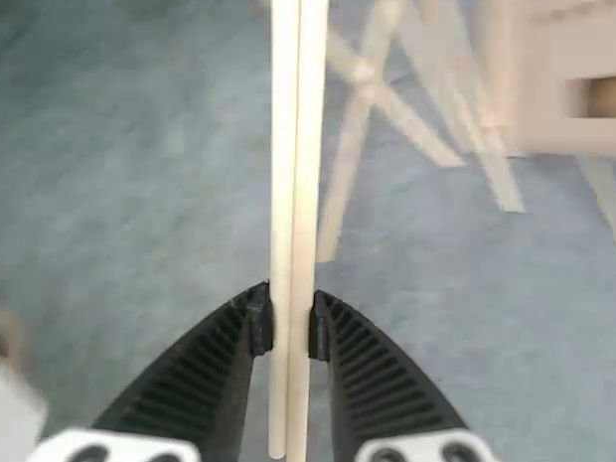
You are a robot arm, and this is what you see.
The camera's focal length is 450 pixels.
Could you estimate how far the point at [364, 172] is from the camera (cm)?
roughly 27.7 centimeters
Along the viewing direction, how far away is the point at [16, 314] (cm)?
roughly 22.8 centimeters
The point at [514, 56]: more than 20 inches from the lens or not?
no
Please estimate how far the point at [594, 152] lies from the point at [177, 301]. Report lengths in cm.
roughly 25.3 centimeters
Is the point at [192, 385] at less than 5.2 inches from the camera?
yes
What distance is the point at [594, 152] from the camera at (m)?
roughly 0.253 meters
